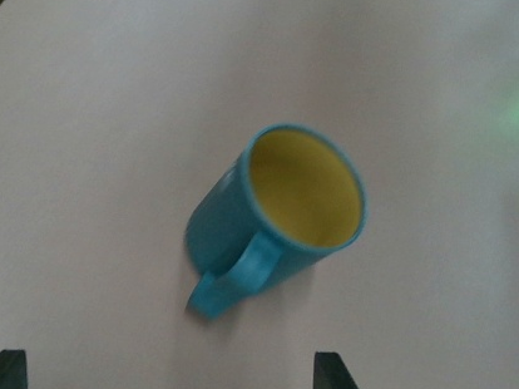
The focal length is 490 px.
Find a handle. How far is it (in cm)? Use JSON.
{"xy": [216, 294], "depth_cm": 27.1}
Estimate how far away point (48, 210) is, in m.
0.299
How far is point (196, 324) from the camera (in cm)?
30.1
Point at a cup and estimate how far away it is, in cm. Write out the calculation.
Position in the image: (286, 208)
Edge pixels: (188, 251), (350, 162)
Size in the image = √((350 − 188)² + (251 − 162)²) = 185 px
Actual size ≈ 11.5 cm
Depth = focal length × actual size / size in the image = 490 × 11.5 / 185 = 30.5 cm
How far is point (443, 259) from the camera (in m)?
0.415
